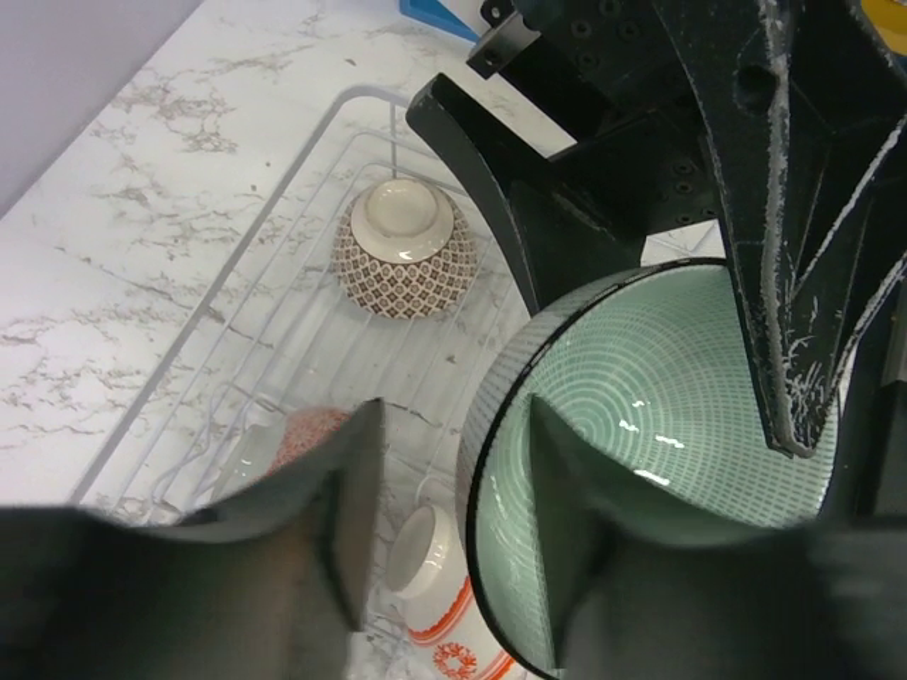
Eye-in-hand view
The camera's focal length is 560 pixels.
the beige lattice-patterned ceramic bowl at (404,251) side-to-side offset from the gripper axis:
38mm to the left.
forward TCP travel left to the beige lattice-patterned ceramic bowl:
215mm.
